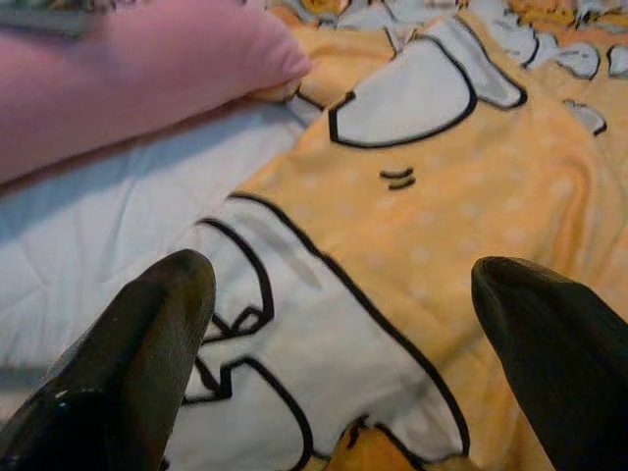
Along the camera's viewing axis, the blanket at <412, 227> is 10 inches out.
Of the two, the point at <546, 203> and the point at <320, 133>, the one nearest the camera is the point at <546, 203>.
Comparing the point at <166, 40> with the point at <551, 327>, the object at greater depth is the point at <166, 40>.
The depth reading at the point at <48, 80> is 9 inches.
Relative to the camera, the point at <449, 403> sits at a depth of 10 inches.
